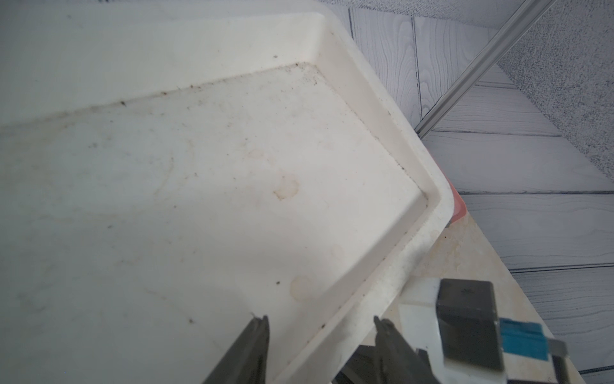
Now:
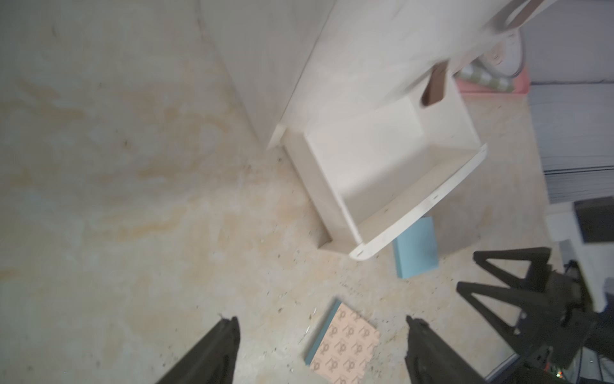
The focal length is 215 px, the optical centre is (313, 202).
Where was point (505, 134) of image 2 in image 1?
[460, 258]
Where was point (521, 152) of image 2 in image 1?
[484, 267]
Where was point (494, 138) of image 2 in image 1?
[450, 268]
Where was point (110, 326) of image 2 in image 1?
out of view
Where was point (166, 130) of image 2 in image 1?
out of view
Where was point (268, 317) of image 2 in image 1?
out of view
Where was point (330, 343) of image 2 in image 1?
out of view
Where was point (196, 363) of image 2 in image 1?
on the gripper
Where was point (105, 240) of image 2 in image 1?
out of view
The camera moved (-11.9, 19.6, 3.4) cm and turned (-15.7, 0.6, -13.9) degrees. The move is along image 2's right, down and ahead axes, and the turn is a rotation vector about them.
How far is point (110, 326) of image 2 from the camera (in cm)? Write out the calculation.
Match in image 1: out of view, so can't triangulate
Depth: about 19.0 cm
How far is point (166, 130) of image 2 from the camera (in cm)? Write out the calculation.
Match in image 1: out of view, so can't triangulate
Depth: about 22.3 cm
